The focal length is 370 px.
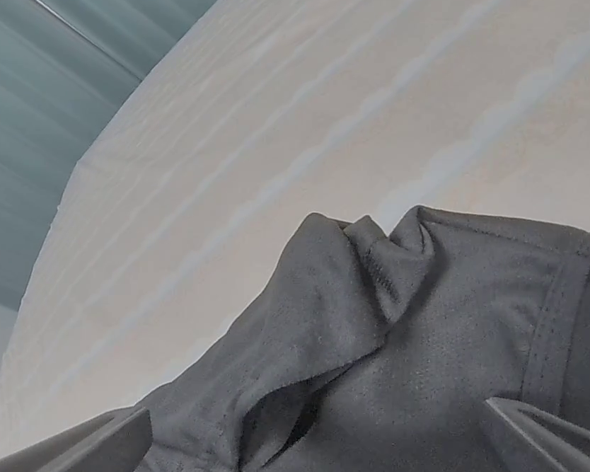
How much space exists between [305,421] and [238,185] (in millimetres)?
182

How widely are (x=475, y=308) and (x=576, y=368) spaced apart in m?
0.039

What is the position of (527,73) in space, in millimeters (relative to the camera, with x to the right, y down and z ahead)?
(110, -77, 146)

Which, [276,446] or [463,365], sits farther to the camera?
[276,446]

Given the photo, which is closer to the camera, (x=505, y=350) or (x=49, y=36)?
(x=505, y=350)

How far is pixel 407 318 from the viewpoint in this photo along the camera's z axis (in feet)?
0.424

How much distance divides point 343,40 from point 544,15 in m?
0.161

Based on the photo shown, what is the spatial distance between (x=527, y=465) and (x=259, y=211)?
19.8 centimetres

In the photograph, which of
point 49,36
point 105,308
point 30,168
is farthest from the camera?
point 30,168

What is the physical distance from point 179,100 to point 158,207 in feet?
0.831

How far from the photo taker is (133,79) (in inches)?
50.96

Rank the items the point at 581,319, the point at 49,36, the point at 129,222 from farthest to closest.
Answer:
the point at 49,36 > the point at 129,222 > the point at 581,319

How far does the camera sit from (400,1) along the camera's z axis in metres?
0.252

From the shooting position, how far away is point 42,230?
163.8 centimetres

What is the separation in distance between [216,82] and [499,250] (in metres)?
0.425

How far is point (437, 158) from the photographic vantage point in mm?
162

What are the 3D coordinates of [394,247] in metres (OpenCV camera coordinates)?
(0.038, 0.004, 0.138)

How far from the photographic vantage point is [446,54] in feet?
0.620

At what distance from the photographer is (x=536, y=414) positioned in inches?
2.90

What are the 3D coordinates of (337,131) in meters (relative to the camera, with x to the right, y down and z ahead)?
(0.026, -0.065, 0.223)

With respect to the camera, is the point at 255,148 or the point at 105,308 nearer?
the point at 255,148

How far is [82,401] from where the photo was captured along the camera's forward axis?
0.288m

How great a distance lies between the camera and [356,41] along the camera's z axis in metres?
0.263
